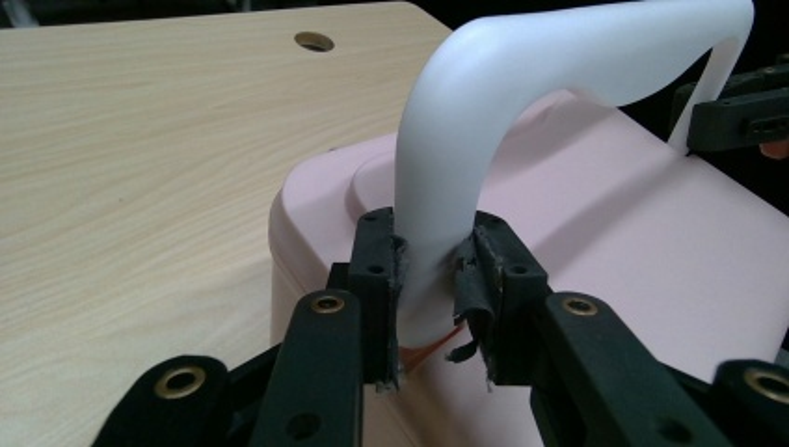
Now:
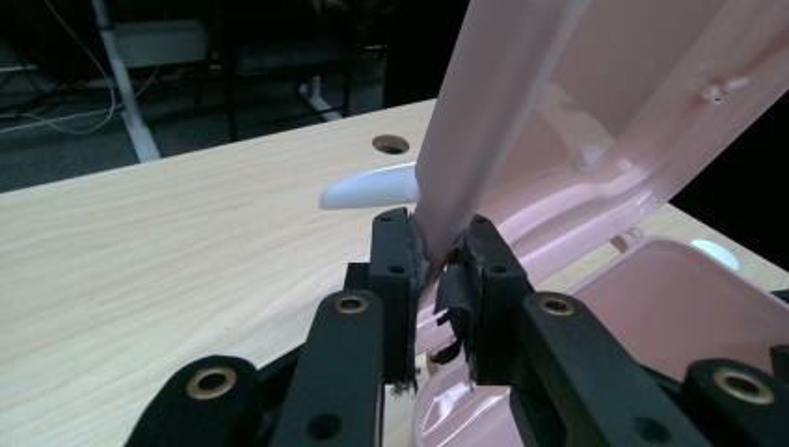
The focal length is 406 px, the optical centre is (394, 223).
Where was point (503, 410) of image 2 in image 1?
hidden
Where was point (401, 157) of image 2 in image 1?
[325, 54]
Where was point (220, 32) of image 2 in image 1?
out of view
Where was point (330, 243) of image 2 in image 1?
[241, 127]
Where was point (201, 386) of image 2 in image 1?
on the gripper
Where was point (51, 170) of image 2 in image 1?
out of view
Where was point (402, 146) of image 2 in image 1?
[327, 45]
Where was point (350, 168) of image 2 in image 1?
[268, 60]
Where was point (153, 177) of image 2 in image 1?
[30, 45]
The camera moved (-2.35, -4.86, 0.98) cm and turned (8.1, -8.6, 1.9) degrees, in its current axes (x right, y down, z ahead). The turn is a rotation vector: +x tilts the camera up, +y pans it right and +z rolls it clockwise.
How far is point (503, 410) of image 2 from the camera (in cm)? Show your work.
Same point in image 1: hidden, so can't triangulate
Depth ≈ 28.0 cm
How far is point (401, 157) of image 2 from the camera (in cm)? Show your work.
Same point in image 1: (325, 54)
Lens distortion: small
With the camera's turn undone = (325, 54) rotated by (-8.1, 8.6, -1.9) degrees = (384, 121)
Parallax in y = 121 − 157 = -36 px
Pixels from centre = 121 − 223 = -102 px
Depth = (focal length × move down − pixels from centre × move ahead) ÷ parallax = (406 × (-4.86) − (-102) × 0.98) ÷ (-36) = (-1973.16 − (-99.96)) ÷ (-36) = -1873.2 ÷ (-36) = 52.0 cm
